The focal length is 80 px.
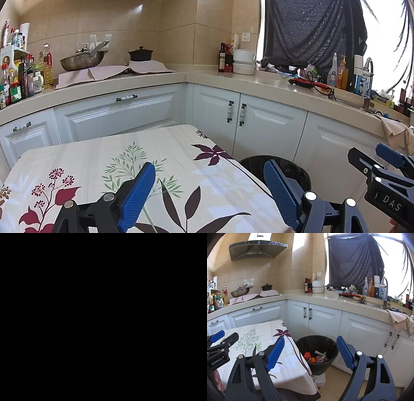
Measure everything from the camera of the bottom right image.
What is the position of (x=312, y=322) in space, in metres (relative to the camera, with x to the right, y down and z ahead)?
(0.021, 0.062, 0.796)

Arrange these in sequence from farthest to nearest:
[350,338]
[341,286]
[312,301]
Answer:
[341,286] > [312,301] > [350,338]

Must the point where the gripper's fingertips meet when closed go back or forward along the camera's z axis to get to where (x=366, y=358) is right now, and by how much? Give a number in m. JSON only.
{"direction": "back", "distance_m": 0.069}

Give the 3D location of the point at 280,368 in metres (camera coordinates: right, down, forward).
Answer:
(-0.111, 0.191, 0.231)

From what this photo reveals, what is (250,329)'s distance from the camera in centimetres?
46.7

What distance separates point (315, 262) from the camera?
1.177m

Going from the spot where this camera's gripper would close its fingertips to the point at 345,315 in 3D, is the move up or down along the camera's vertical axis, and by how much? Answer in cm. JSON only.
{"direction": "up", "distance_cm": 4.6}

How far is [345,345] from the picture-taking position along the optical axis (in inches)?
3.51

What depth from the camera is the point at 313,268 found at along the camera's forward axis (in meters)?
1.243

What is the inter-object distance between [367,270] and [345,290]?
1.529 feet

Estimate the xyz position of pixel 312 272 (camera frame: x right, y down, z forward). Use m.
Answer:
(0.030, -0.787, 1.283)

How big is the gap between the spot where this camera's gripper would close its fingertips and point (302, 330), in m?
0.844

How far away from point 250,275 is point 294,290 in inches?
33.88

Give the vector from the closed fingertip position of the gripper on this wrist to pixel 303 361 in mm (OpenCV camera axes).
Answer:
(-30, 140, 144)

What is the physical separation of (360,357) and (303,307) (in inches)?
31.31

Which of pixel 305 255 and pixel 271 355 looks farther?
pixel 305 255

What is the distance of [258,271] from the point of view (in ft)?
3.305

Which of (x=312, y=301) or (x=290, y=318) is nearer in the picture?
(x=312, y=301)

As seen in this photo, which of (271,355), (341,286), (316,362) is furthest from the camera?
(341,286)

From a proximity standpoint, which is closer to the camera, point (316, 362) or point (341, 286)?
point (316, 362)

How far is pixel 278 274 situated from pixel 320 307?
3.722ft

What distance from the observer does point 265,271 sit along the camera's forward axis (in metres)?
1.101

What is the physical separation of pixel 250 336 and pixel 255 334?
0.125 ft

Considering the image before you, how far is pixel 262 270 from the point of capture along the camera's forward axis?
1057 millimetres

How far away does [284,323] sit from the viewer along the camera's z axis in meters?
1.091

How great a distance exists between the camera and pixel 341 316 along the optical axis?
57.2 cm

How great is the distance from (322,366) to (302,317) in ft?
2.036
